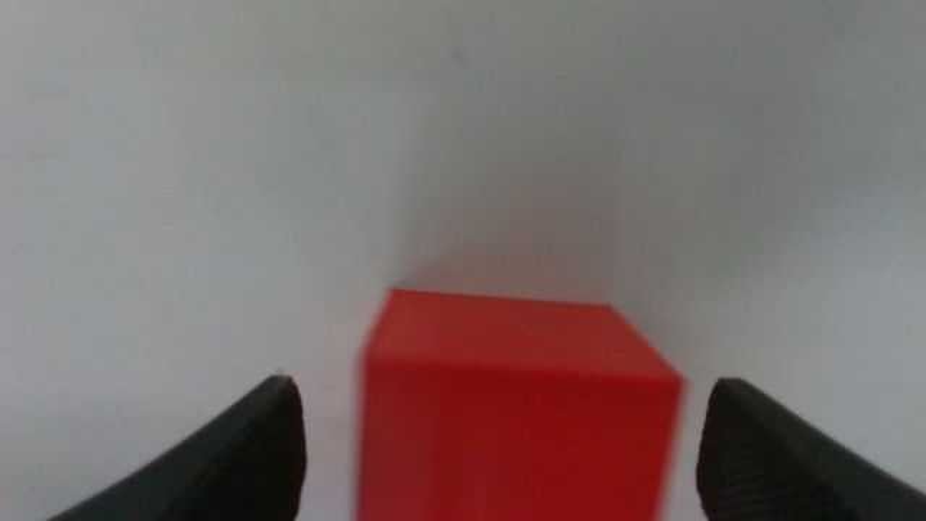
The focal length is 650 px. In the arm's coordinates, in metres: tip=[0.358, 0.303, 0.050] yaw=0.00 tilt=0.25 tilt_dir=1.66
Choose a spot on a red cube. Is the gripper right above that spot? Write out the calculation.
Red cube: pixel (517, 405)
Spot straight below the gripper: (499, 433)
Gap right in the image ≈ 0.003 m
Gap up in the image ≈ 0.006 m
Image right, in the arm's axes = (cos(yaw), sin(yaw)) = (cos(0.00), sin(0.00)) = (1.000, 0.000)
Image up, in the arm's axes = (-sin(yaw), cos(yaw)) = (0.000, 1.000)
Move = gap right * image right + gap up * image up = 0.003 * (1.000, 0.000) + 0.006 * (0.000, 1.000) = (0.003, 0.006) m
New position = tip + move = (0.358, 0.303) + (0.003, 0.006) = (0.361, 0.309) m
Length of the move = sqrt(0.003^2 + 0.006^2) = 0.007 m
Lined up (within 0.02 m)? 0.007 < 0.02, so yes
